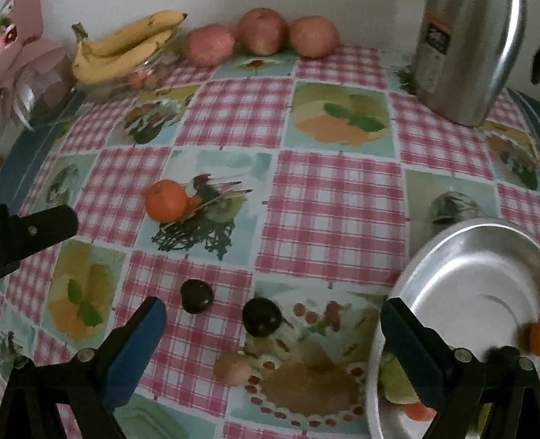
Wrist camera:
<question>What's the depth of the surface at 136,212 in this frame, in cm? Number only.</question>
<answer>24.7</answer>
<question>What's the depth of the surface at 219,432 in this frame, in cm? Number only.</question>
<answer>15.1</answer>
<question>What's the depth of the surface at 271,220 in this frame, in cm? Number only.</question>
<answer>22.4</answer>
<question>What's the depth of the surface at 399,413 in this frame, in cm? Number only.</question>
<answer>13.7</answer>
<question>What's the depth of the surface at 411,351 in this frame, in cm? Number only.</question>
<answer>7.8</answer>
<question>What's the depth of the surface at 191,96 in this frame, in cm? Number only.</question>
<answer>31.6</answer>
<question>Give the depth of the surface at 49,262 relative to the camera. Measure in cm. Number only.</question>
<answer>23.6</answer>
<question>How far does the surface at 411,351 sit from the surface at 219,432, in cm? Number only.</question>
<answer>16.5</answer>
